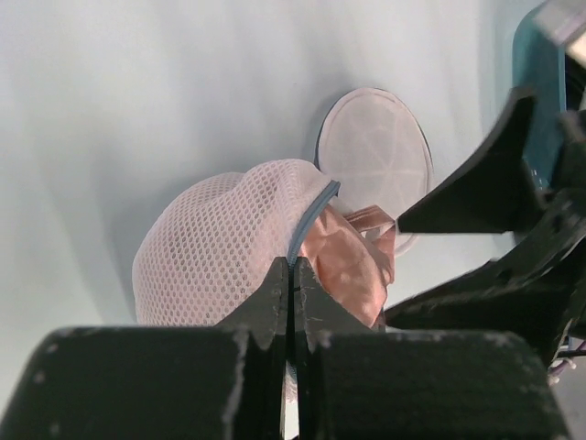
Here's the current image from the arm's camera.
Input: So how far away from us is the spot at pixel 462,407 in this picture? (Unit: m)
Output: Approximately 0.030 metres.
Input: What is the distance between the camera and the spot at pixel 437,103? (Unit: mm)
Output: Approximately 395 millimetres.
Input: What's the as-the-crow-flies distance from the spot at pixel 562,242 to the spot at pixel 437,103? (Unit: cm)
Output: Approximately 29.7 centimetres.
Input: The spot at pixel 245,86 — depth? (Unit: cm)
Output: Approximately 28.9 centimetres.
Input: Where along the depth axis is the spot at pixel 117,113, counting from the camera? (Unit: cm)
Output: Approximately 24.5 centimetres.
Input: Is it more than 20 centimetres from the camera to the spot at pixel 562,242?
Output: No.
